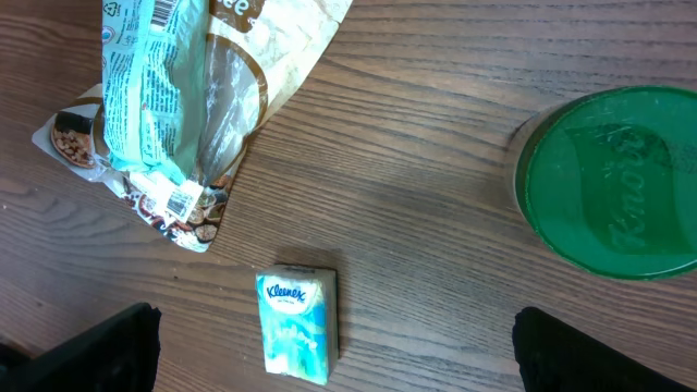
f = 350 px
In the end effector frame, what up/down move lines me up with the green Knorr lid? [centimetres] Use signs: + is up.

+2.9

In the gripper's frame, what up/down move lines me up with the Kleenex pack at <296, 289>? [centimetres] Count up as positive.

-8.2

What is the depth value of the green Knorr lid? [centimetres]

11.8

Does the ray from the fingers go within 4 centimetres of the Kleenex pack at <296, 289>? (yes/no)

no

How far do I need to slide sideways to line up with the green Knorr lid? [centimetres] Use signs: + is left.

-8.8

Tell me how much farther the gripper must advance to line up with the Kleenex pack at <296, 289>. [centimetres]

11.3

